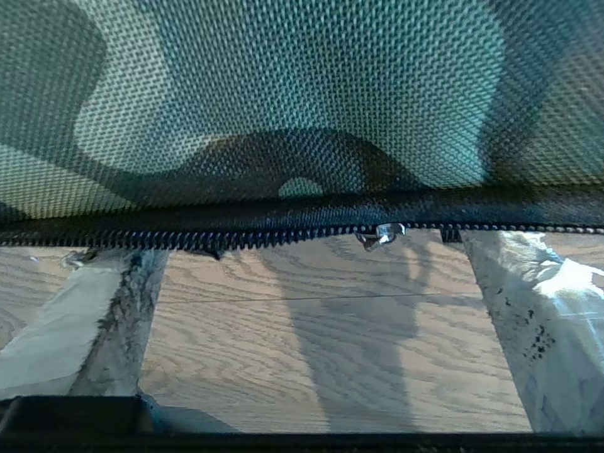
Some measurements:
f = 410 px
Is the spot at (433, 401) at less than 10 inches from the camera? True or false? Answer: False.
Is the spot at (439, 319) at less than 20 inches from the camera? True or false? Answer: True.
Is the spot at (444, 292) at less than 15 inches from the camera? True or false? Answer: True.
